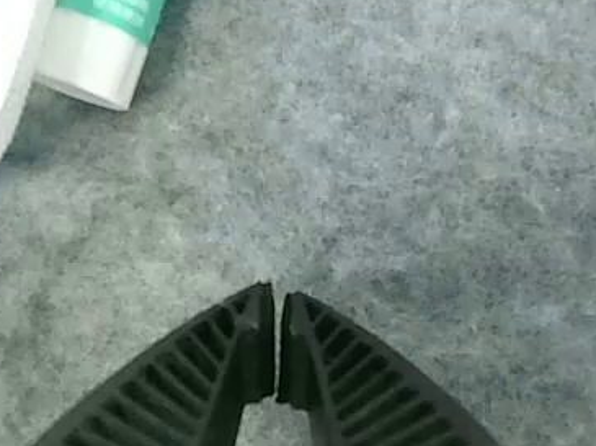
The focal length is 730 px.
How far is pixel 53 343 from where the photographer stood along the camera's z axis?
153 millimetres

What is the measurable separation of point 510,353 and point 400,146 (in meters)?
0.05

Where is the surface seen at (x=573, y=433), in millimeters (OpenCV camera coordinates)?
(54, 41, 145)

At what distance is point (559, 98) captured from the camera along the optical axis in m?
0.15

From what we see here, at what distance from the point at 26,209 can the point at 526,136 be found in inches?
4.12

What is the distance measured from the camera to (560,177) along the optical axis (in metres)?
0.15

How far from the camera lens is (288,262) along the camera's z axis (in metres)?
0.15

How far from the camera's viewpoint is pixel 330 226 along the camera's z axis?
0.15m

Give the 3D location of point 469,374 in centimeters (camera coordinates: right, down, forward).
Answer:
(3.5, 3.1, 14.9)

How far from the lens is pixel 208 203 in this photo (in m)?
0.15

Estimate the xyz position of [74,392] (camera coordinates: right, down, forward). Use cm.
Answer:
(-4.5, 3.4, 15.3)

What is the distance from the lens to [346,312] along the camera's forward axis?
0.15 meters

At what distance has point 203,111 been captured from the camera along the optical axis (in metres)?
0.15

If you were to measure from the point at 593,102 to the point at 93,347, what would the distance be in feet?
0.37

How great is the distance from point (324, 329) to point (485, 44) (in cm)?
7.1

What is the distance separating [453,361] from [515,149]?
4.5 cm

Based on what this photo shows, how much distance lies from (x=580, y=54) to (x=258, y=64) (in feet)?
0.22

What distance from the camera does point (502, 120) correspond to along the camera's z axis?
15.0 cm
